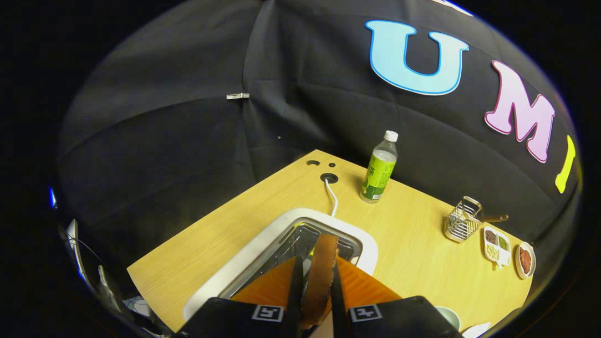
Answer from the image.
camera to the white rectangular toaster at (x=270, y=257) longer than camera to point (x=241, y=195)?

nope

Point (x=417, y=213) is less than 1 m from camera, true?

yep

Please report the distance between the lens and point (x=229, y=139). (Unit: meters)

0.698 m

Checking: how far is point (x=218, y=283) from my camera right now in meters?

0.108 m

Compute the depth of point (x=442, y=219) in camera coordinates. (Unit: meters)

0.398 m

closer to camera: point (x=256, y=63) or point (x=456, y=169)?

point (x=456, y=169)

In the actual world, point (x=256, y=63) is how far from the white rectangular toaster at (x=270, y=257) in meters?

0.772 m

